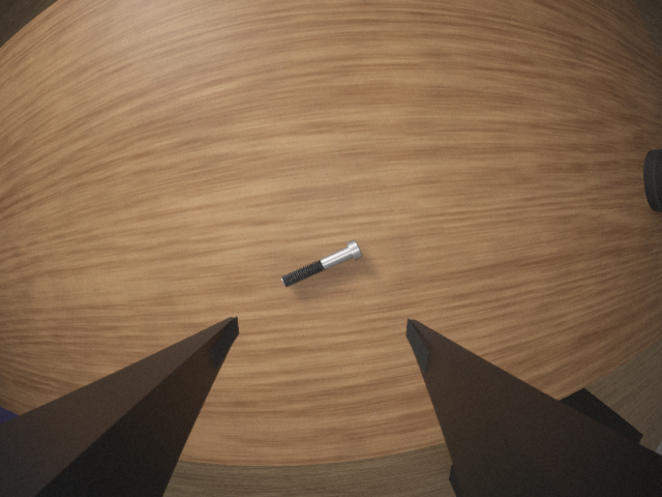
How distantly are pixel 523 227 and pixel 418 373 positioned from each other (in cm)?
16.9

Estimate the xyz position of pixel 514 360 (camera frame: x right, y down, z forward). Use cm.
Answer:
(19.4, 11.9, 25.8)

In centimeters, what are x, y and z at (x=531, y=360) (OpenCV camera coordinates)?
(22.0, 12.3, 25.9)

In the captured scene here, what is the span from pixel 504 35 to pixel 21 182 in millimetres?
557

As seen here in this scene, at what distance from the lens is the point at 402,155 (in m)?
0.224

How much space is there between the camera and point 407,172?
226 mm

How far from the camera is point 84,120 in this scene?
20.5 centimetres

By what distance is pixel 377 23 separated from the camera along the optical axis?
204 millimetres

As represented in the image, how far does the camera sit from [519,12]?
7.91 inches

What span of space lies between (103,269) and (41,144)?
173 millimetres

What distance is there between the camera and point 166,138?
21.4 centimetres

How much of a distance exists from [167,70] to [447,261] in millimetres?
299

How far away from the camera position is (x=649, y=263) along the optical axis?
9.91 inches

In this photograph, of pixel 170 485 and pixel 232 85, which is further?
pixel 170 485

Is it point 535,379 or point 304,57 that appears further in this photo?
point 535,379

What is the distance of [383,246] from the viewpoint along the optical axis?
23.4cm
